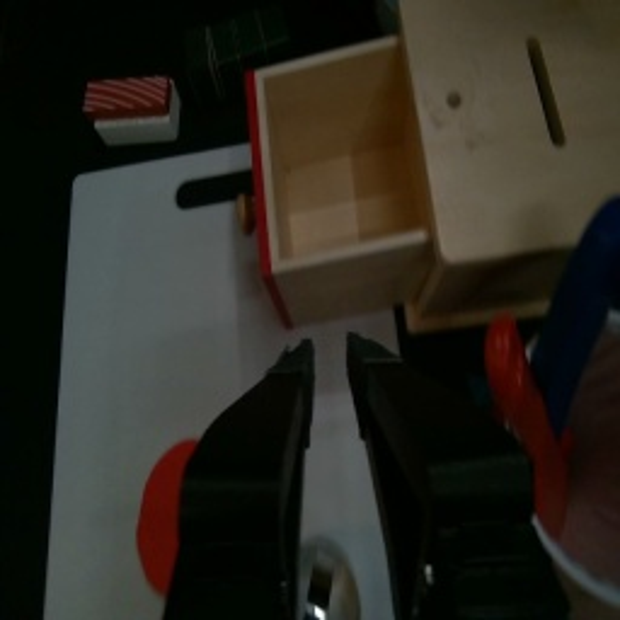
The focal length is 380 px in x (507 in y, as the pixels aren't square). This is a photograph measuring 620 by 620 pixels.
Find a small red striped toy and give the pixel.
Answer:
(136, 100)

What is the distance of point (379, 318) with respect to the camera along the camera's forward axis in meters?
0.291

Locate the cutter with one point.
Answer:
(323, 584)
